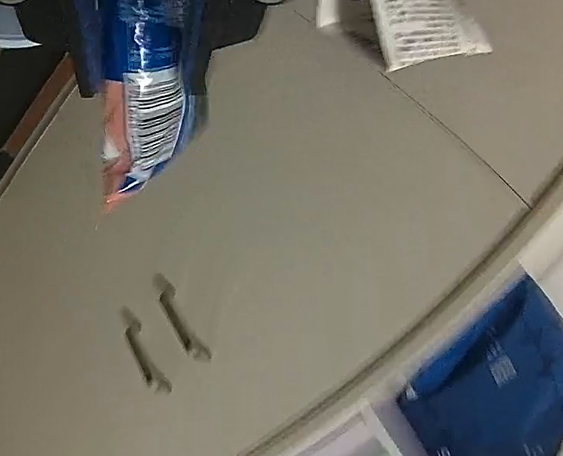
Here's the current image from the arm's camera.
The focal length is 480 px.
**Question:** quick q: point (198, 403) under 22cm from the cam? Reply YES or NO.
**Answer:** NO

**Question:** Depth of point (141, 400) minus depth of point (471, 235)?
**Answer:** Compared with point (471, 235), point (141, 400) is farther from the lens by 14.0cm.

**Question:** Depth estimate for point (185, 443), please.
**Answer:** The distance between the lens and point (185, 443) is 50.6cm.

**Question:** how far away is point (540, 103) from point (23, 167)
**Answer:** Taking depth into account, point (23, 167) and point (540, 103) are 85.7cm apart.

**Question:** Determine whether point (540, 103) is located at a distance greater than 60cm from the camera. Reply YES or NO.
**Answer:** NO

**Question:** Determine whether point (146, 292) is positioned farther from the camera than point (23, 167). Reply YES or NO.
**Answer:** NO

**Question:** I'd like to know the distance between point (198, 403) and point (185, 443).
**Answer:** Point (198, 403) and point (185, 443) are 5.1cm apart.

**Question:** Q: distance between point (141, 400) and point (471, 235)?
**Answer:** The straight-line distance between point (141, 400) and point (471, 235) is 42.0cm.

